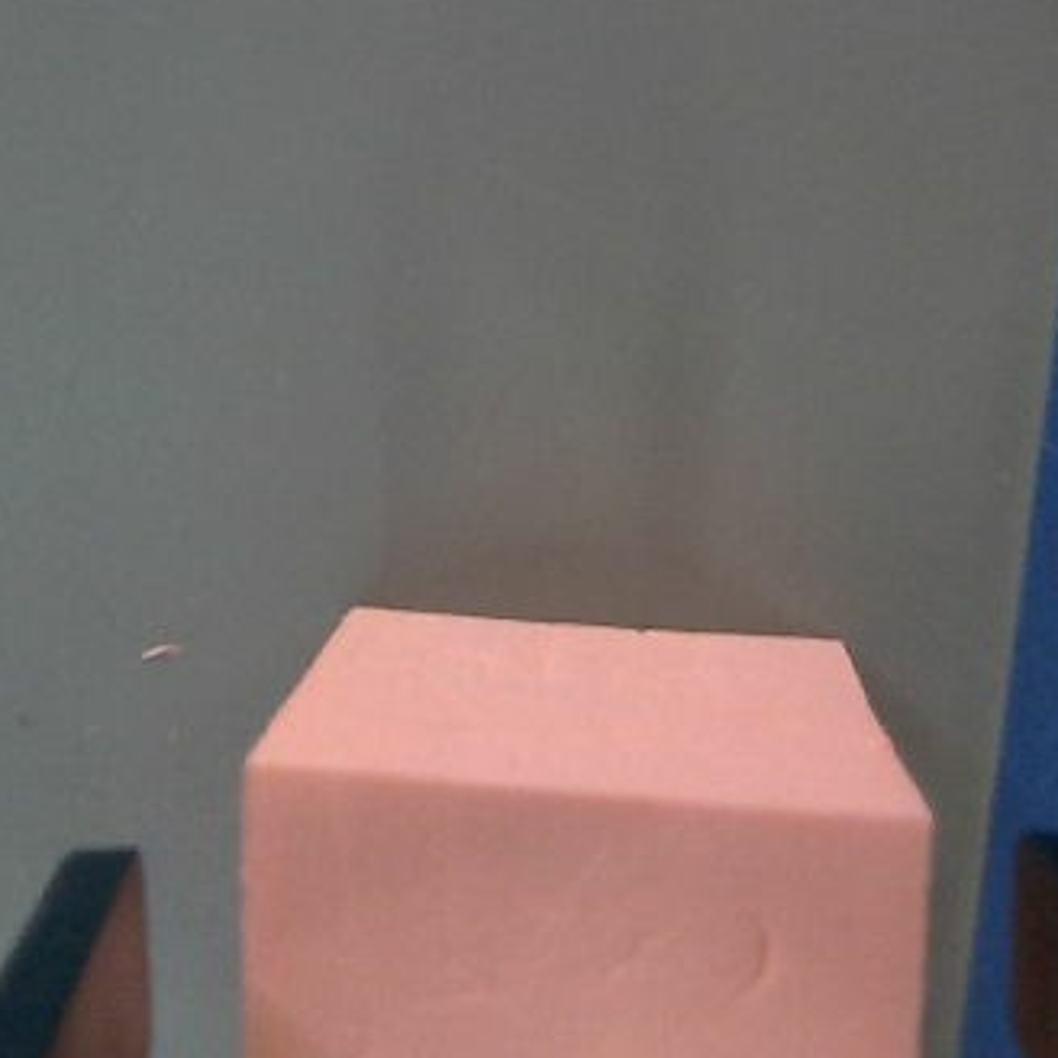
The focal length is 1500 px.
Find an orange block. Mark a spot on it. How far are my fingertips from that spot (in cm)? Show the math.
Where the fingertips would meet: pixel (569, 883), depth: about 16.0 cm
Orange block: pixel (569, 869), depth: about 12.9 cm
Ahead = object depth - fingertip depth = 12.9 - 16.0 = -3.1 cm
Right of the fingertips: about -0.2 cm
Down from the fingertips: about -1.3 cm
Distance = sqrt(ahead^2 + right^2 + down^2) = sqrt((-3.1)^2 + (-0.2)^2 + (-1.3)^2) = 3.4 cm
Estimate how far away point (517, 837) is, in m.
0.13
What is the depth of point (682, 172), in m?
0.18
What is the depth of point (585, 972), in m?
0.13
